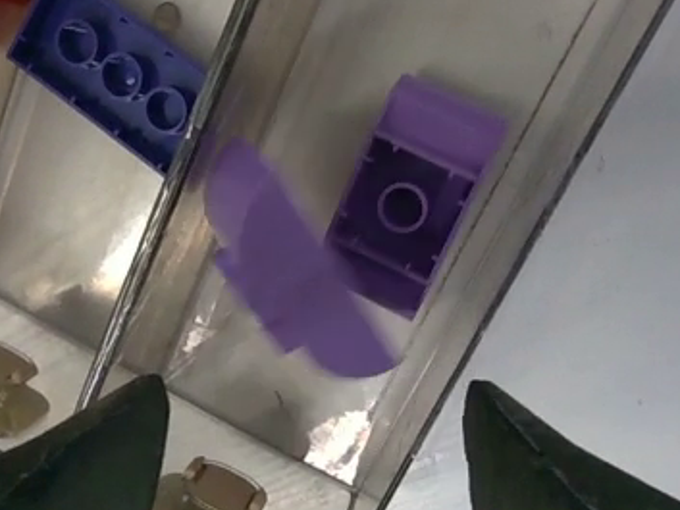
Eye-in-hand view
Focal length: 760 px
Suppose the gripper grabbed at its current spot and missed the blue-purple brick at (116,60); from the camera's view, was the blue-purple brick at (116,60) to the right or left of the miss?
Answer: left
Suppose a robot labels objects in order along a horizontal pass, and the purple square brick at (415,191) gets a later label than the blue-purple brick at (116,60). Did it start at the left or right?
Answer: left
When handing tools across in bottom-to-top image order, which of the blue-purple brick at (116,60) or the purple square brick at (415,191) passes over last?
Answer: the blue-purple brick
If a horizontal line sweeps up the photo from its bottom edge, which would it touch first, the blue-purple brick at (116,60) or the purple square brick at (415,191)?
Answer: the purple square brick
